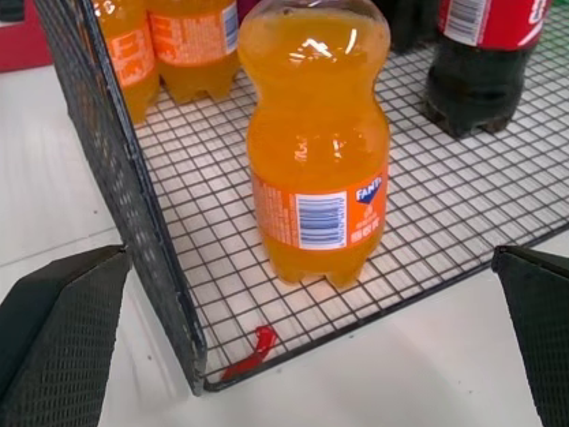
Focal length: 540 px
Q: Measure the straight-line distance from the small red scrap at [264, 340] to the surface at [111, 18]. Report lengths in millimeters. Digits only. If it isn't there, say "none".
A: 218
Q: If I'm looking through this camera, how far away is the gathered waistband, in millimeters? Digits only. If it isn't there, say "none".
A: none
Q: Give the pixel coordinates of a bottle. If it isn't there, say "none".
A: [315, 120]
